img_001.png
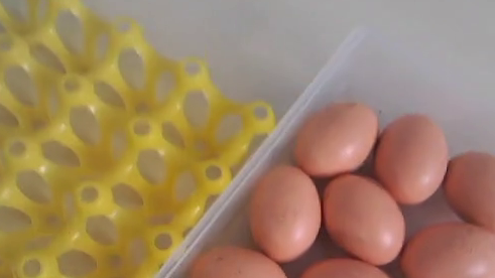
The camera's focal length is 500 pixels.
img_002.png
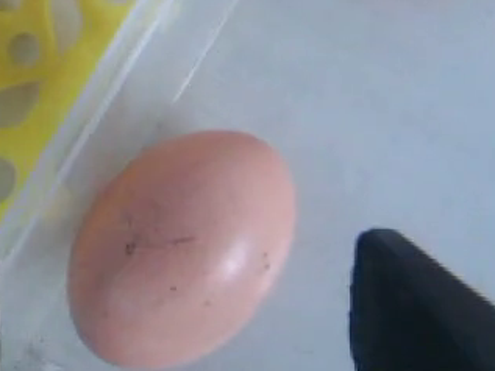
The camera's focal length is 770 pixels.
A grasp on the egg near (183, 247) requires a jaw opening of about 1.7 inches.
